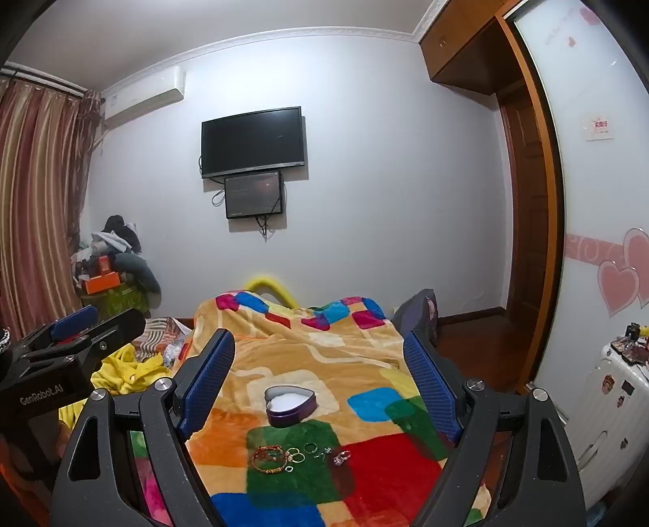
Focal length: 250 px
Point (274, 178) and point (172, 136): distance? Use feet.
approximately 3.2 ft
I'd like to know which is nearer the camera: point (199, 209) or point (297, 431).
point (297, 431)
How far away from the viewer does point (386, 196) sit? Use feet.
approximately 5.4 ft
